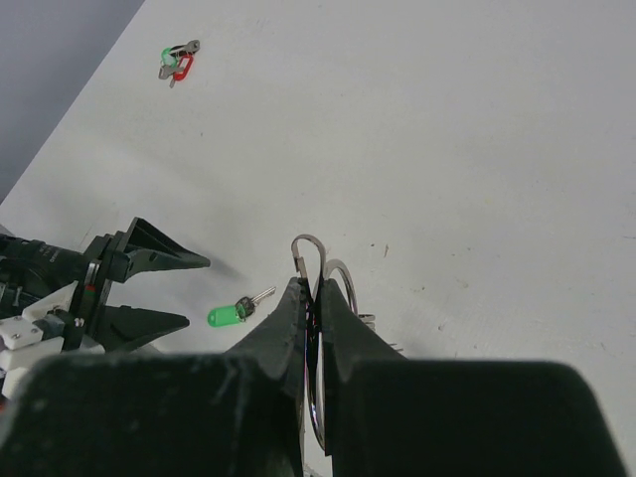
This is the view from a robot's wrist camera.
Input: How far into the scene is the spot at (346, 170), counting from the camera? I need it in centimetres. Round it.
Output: 47
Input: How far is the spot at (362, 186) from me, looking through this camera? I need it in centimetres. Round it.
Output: 46
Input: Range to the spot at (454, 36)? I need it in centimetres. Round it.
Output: 48
